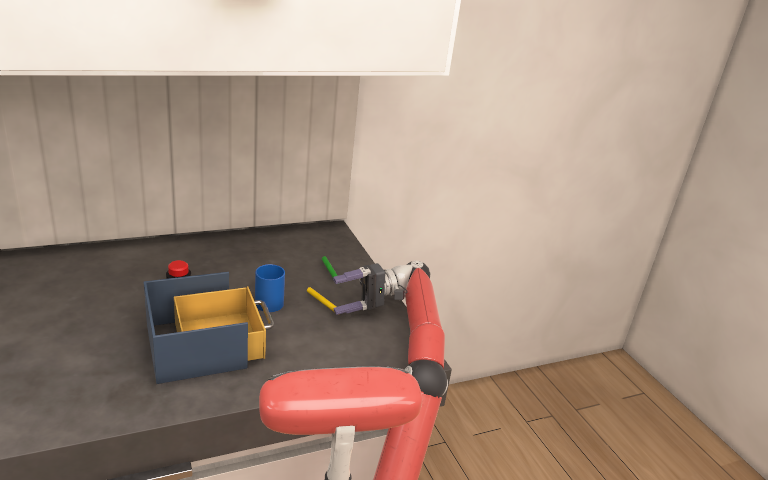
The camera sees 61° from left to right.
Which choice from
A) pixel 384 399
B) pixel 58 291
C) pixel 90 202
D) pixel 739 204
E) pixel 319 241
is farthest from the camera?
pixel 739 204

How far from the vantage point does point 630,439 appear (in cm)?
270.1

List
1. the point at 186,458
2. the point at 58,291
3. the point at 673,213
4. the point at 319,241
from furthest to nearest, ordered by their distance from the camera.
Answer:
the point at 673,213, the point at 319,241, the point at 58,291, the point at 186,458

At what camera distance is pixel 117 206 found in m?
1.838

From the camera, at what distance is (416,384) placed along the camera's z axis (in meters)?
1.053

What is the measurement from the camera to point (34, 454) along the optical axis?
1.225 meters

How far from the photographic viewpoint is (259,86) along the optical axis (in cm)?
182.7

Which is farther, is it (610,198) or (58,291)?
(610,198)

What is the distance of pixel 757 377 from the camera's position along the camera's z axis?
2577mm

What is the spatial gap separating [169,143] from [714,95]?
213.7cm

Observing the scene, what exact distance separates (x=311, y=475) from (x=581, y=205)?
1603 mm

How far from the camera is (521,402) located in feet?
9.271

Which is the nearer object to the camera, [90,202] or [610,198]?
[90,202]

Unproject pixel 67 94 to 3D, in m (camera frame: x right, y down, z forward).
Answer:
(-0.806, -0.371, 1.646)

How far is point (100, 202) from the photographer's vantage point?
1.814 meters

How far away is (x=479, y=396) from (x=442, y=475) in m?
0.492

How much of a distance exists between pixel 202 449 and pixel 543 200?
65.43 inches

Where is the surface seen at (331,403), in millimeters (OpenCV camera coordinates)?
(-80, 249, 984)

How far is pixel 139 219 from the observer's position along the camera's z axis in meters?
1.882

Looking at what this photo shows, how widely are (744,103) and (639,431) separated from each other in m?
1.402

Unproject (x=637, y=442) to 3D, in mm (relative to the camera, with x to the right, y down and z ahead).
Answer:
(1056, 843, 2691)

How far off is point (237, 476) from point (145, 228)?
78.9 cm

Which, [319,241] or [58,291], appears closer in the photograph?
[58,291]
